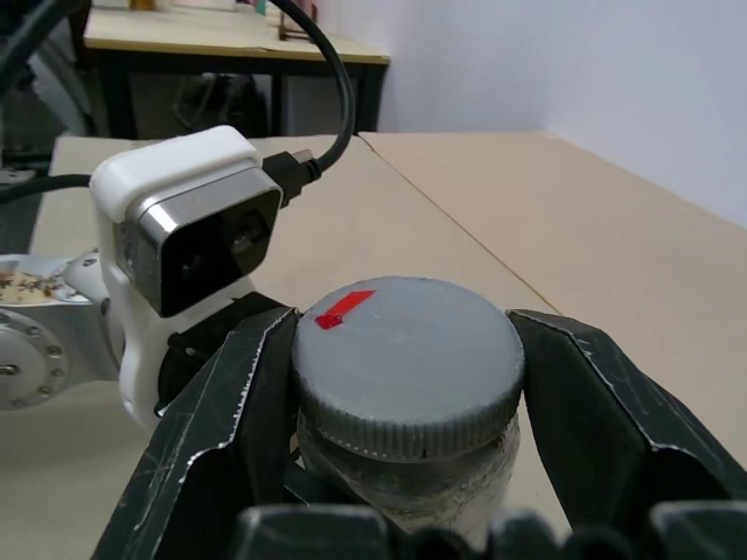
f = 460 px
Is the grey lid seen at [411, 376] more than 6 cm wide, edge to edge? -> no
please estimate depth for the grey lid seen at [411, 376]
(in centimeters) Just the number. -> 8.4
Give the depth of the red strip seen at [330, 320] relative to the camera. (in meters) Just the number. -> 0.099
